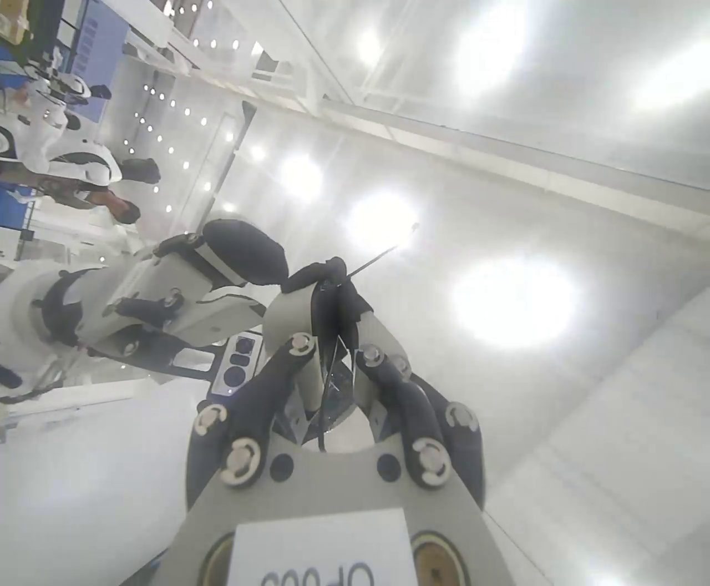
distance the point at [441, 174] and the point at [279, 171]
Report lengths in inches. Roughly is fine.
124 inches
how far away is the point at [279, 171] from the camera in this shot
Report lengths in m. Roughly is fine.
5.00 meters
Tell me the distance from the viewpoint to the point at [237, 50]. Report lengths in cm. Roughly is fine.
534 centimeters
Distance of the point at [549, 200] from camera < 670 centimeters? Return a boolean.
true
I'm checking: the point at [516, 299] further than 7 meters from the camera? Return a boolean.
false
